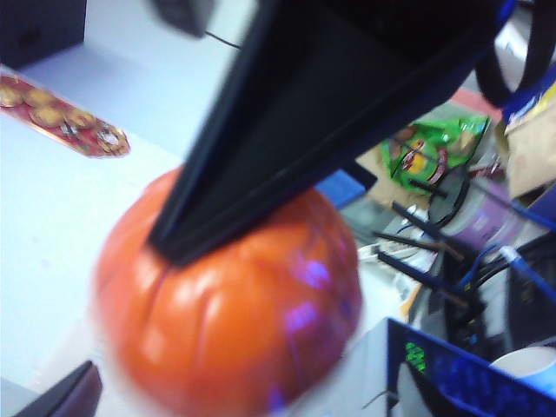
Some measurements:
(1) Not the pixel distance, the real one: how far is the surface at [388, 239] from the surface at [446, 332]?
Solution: 30.5 cm
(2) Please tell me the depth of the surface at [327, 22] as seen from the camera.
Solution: 9.3 cm
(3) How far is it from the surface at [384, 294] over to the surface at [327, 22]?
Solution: 92.8 cm
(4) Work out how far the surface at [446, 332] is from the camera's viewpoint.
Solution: 55.5 cm
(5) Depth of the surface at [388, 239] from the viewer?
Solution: 84.0 cm
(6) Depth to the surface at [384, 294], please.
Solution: 95.7 cm
